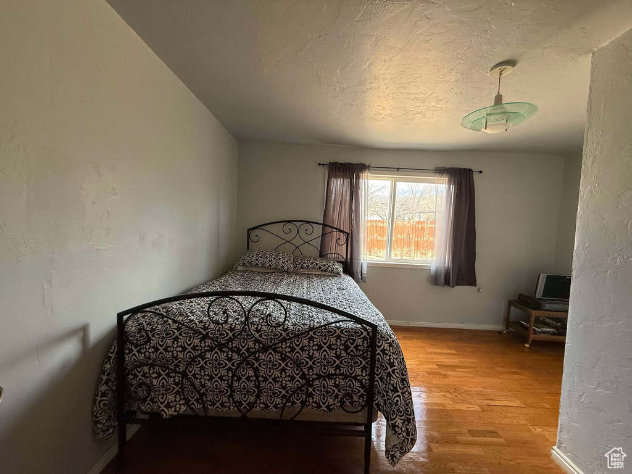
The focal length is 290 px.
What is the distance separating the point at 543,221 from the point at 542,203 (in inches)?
8.9

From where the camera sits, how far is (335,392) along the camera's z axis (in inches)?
58.2

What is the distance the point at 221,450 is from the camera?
1.65m

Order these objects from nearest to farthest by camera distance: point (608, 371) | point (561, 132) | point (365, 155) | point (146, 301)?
point (608, 371), point (146, 301), point (561, 132), point (365, 155)

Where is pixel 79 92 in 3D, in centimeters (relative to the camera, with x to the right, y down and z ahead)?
(-100, -61, 122)

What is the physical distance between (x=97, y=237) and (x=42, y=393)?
2.16ft

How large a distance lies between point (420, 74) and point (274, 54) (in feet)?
3.06

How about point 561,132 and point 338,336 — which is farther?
point 561,132

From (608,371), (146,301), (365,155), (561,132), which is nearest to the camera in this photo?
(608,371)

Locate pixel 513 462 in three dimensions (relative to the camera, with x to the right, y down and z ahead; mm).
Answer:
(1128, 1291, 1650)

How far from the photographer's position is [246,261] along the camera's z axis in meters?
3.28

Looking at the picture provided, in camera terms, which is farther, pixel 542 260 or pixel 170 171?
pixel 542 260

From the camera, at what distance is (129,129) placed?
1553 mm

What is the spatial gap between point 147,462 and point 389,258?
3129mm

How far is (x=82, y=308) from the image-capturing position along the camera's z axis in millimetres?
1302

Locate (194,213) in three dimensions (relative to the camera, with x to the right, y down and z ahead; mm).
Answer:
(-1035, -197, 2449)

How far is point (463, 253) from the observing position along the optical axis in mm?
3691

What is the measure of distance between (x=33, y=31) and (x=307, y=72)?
1330 millimetres

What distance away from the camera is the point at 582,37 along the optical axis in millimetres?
1436

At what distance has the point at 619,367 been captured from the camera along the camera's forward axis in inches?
53.1

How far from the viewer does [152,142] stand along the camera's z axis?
177cm

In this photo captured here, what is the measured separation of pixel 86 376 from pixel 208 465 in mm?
784

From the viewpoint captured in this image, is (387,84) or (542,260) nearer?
(387,84)
